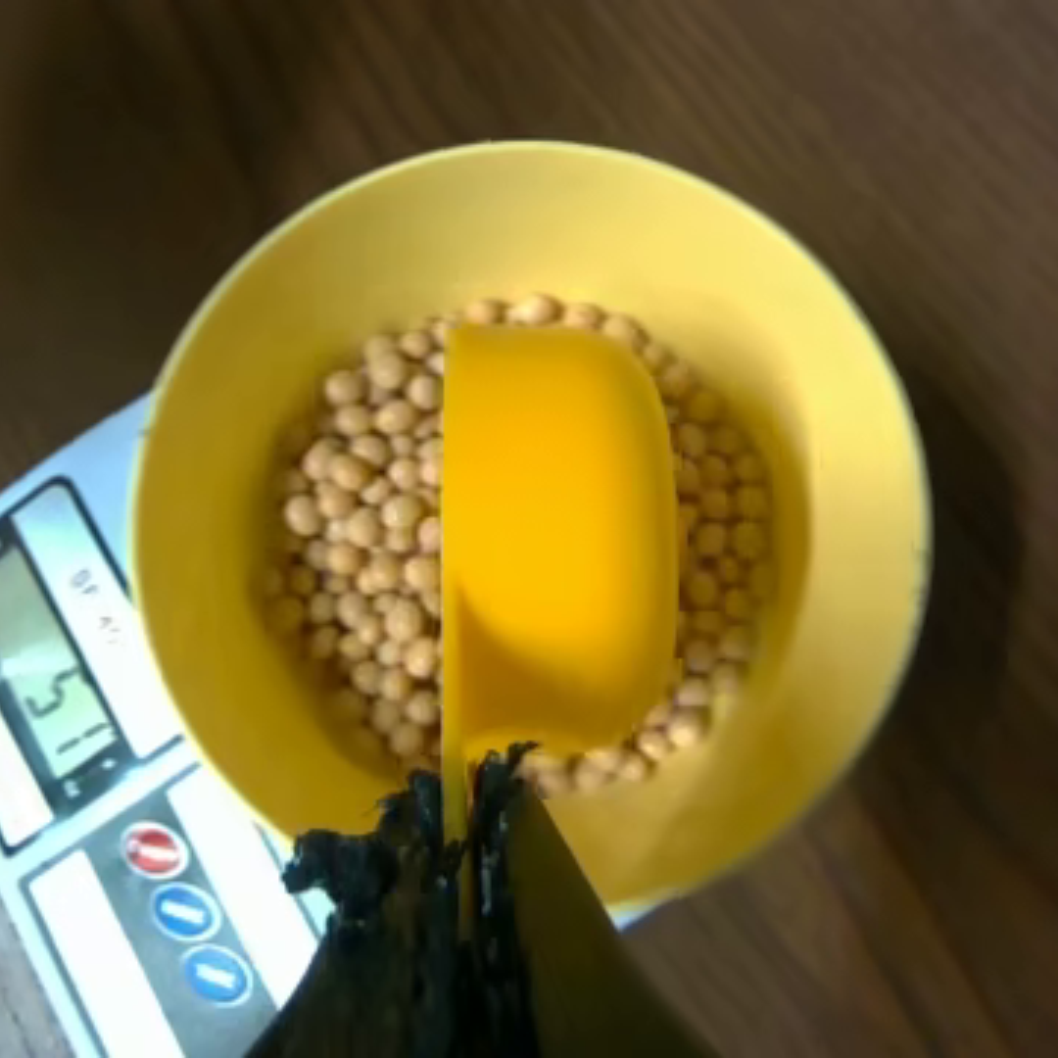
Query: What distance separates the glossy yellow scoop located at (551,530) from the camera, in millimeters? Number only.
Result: 114
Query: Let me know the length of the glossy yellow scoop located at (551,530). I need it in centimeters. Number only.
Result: 6
